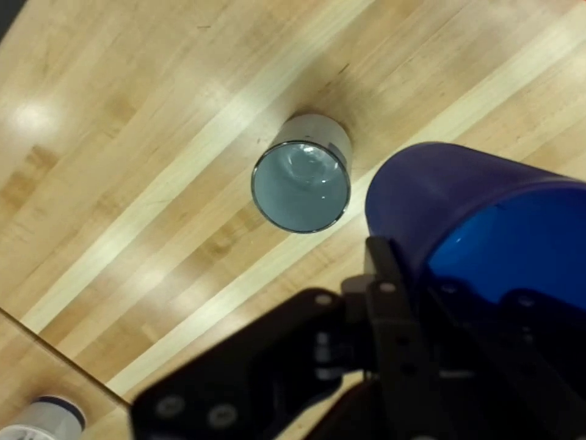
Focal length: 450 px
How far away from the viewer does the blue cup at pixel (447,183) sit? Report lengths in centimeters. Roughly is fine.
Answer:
Roughly 15 cm.
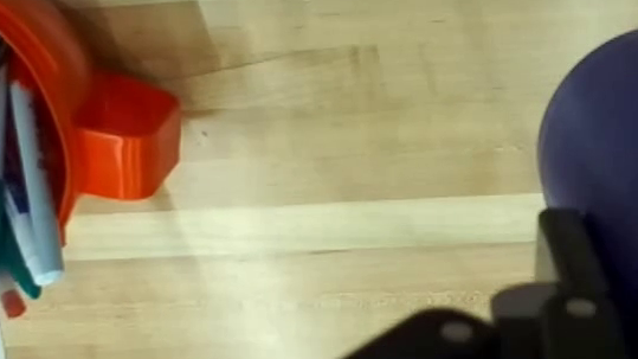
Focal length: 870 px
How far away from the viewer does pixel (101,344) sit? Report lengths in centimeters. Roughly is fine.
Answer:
Roughly 50 cm.
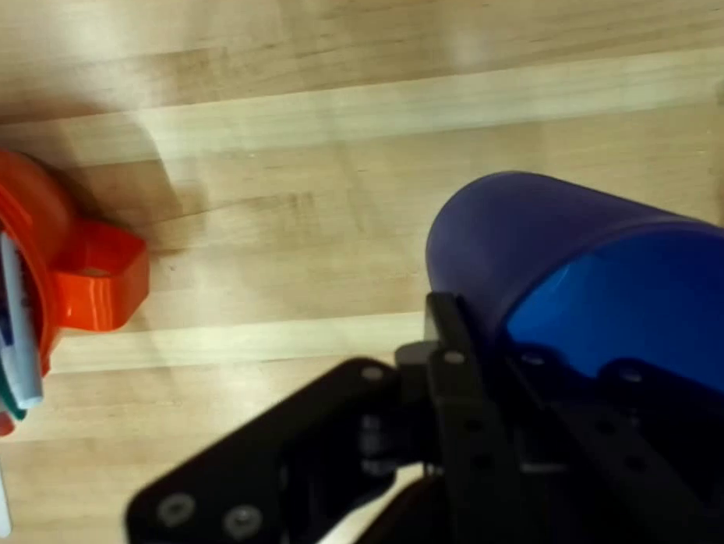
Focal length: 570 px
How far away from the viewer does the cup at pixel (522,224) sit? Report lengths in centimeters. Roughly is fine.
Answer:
Roughly 16 cm.
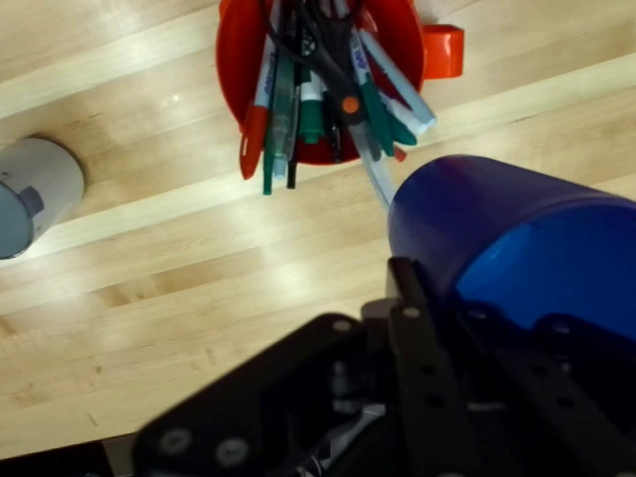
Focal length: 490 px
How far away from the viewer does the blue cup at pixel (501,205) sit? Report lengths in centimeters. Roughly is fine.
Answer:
Roughly 15 cm.
